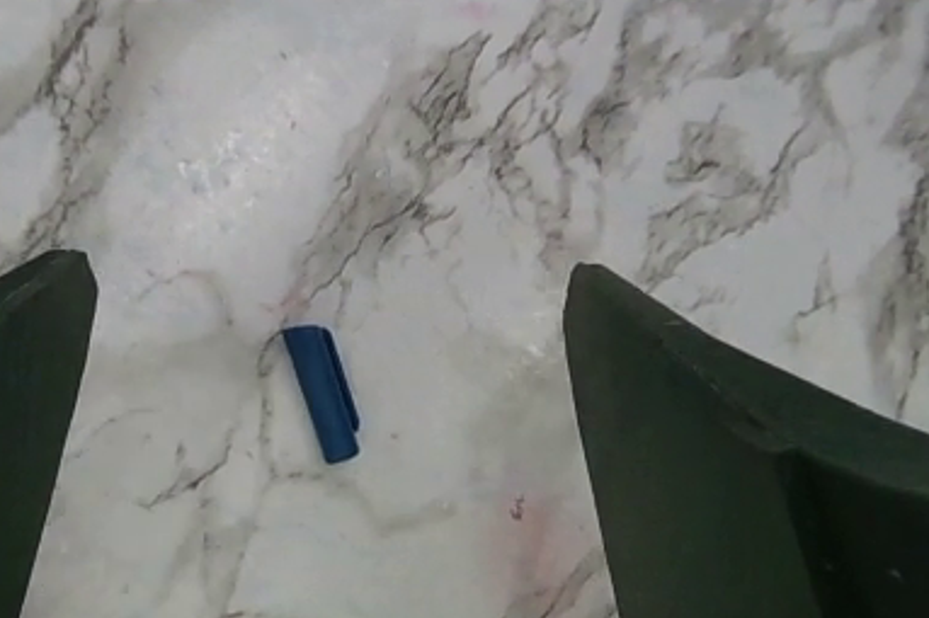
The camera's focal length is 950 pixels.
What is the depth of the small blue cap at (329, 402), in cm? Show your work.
True size ≈ 4.1 cm
Endpoints: (303, 325), (349, 458)
Size in pixels = √((349 − 303)² + (458 − 325)²) = 141 px
Depth = focal length × true size ÷ size in pixels = 950 × 4.1 ÷ 141 = 27.6 cm
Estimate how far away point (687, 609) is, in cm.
9.4
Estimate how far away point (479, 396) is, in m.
0.298
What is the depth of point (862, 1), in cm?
35.7
